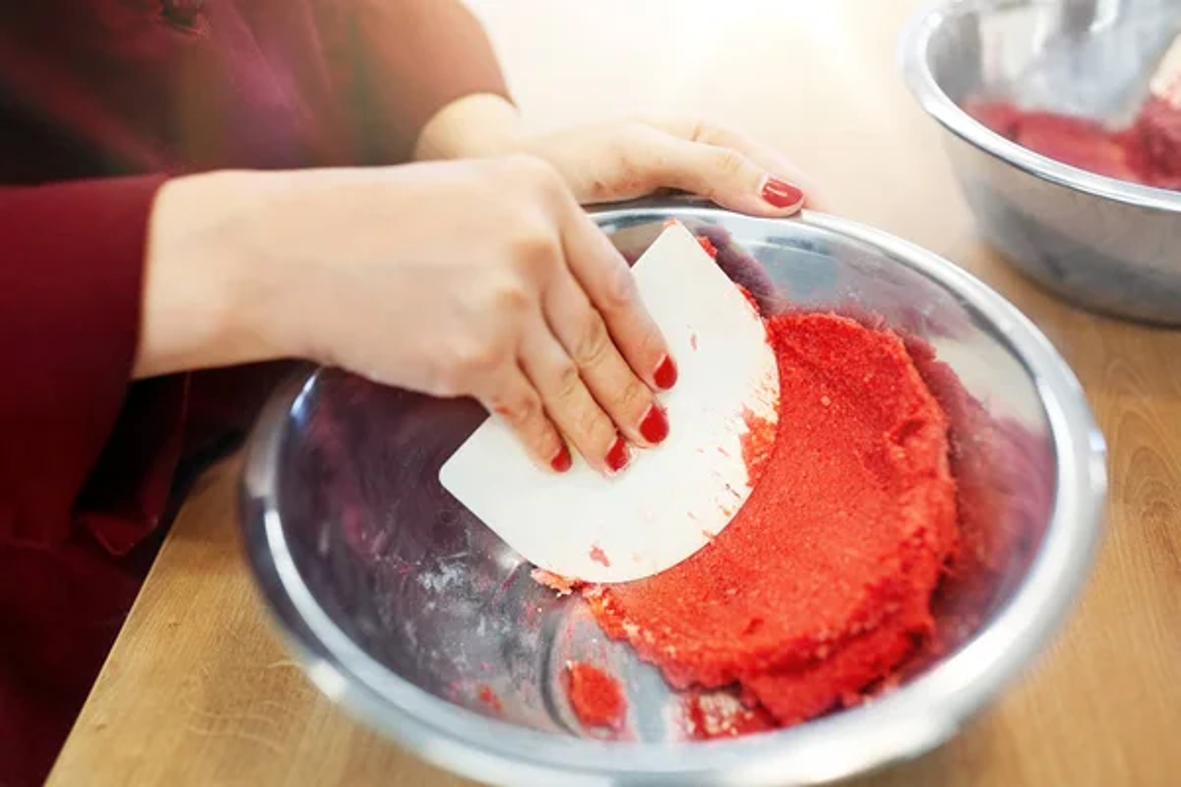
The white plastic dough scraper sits 54.1 cm from the camera.
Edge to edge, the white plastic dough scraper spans 11.0 cm.
